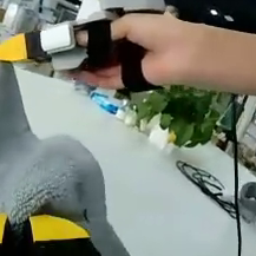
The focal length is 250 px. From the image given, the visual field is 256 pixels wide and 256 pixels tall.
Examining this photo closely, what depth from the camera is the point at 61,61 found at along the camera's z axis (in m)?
0.228

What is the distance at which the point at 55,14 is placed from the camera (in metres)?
5.400

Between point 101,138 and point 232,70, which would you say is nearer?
point 232,70

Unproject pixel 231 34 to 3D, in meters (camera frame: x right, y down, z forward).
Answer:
(0.098, -0.074, 0.198)

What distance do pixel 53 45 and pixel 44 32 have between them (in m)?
0.017

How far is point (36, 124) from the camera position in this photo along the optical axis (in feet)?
1.975

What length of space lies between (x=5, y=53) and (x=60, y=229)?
0.198 metres

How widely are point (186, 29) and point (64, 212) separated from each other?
168 mm

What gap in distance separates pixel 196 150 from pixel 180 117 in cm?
52.0

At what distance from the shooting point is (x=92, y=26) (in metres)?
0.211

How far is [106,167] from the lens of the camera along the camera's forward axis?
1.945 feet

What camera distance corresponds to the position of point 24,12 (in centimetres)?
312.6

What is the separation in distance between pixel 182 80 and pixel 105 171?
1.279 ft

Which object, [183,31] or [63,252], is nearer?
[63,252]

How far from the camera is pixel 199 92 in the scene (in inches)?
35.94

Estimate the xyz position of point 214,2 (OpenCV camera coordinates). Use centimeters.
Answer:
(181.1, -214.0, 410.5)

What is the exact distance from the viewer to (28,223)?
0.100m

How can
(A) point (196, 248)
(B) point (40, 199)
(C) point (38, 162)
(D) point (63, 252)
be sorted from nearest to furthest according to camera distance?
1. (D) point (63, 252)
2. (B) point (40, 199)
3. (C) point (38, 162)
4. (A) point (196, 248)

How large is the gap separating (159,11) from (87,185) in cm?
17.0

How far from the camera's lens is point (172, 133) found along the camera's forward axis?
91.4 centimetres

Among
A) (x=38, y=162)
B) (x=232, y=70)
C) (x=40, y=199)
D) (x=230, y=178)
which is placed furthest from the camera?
(x=230, y=178)

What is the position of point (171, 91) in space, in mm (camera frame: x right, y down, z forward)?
(170, -130, 936)

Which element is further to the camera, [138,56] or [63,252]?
[138,56]
